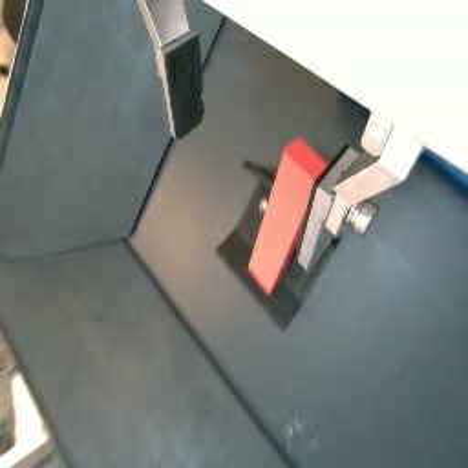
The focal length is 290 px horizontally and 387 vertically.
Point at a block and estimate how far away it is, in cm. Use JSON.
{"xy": [300, 167], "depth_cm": 25.7}
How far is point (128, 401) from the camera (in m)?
0.404
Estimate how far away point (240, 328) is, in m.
0.418
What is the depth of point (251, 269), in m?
0.375
